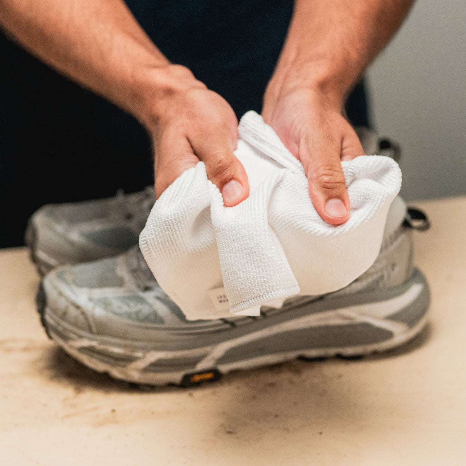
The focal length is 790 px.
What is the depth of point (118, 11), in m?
0.631
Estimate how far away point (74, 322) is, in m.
0.601
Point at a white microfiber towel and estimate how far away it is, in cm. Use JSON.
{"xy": [264, 230], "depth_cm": 47.7}
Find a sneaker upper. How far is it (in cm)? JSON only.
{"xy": [154, 311], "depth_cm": 59.9}
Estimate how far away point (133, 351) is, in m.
0.597
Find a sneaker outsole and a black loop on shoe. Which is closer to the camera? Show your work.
Sneaker outsole: at (210, 373), depth ≈ 60.5 cm
Black loop on shoe: at (416, 220), depth ≈ 69.4 cm
Comparison: 60.5 < 69.4
Closer to the camera: sneaker outsole
